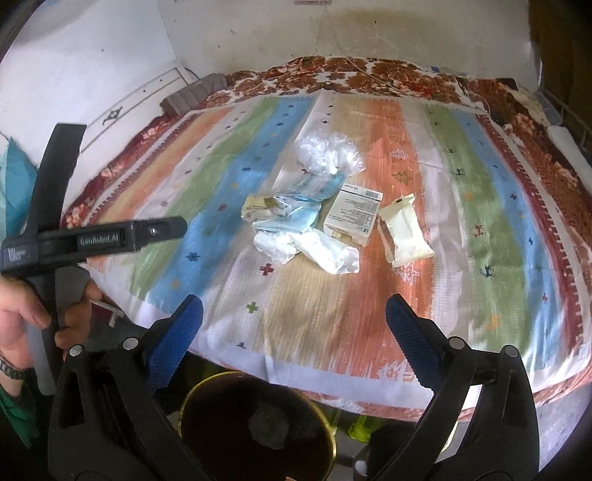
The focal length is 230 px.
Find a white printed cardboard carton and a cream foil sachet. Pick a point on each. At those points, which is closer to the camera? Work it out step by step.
White printed cardboard carton: pixel (353, 215), depth ≈ 33.4 cm
Cream foil sachet: pixel (405, 237), depth ≈ 26.9 cm
Comparison: 26.9 < 33.4
Answer: cream foil sachet
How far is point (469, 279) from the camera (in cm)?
25.2
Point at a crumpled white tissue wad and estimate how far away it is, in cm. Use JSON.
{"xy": [326, 255], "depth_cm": 30.5}
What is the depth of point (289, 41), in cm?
86.8
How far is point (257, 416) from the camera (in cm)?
38.0
